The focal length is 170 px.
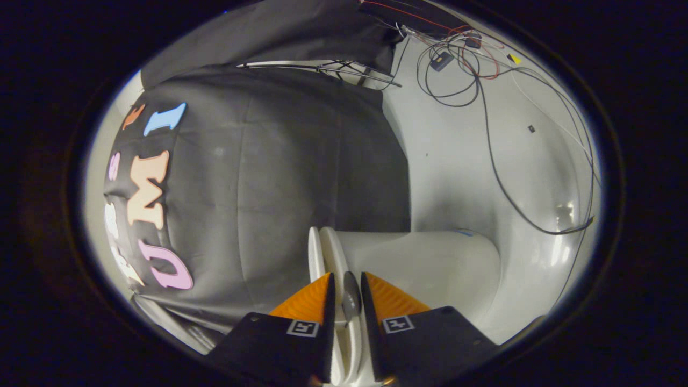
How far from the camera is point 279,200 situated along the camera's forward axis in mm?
506

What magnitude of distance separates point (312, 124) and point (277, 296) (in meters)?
0.73

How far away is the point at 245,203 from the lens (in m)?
0.48

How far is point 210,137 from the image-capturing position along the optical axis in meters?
0.44

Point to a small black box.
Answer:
(441, 60)

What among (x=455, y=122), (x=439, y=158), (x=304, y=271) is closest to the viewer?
(x=455, y=122)

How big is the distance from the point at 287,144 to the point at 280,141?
27 mm

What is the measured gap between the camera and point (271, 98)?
19.03 inches

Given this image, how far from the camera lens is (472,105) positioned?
248mm

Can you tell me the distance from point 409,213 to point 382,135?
1.089 feet

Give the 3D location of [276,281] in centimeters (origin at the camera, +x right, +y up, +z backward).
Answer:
(-26.0, -34.5, -50.6)

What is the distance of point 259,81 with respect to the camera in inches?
18.47

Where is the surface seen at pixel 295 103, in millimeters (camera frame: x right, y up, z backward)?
(-193, 387, -512)

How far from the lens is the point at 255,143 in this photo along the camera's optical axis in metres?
0.48

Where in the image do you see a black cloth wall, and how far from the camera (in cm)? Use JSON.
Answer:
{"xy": [279, 177], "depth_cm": 50.4}

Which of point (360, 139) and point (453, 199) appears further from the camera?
point (360, 139)

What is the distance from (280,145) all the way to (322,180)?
19.1cm

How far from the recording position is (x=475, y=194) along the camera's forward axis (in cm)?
28.8

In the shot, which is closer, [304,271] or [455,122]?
[455,122]

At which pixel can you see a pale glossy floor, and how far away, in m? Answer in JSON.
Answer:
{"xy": [457, 161], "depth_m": 0.339}
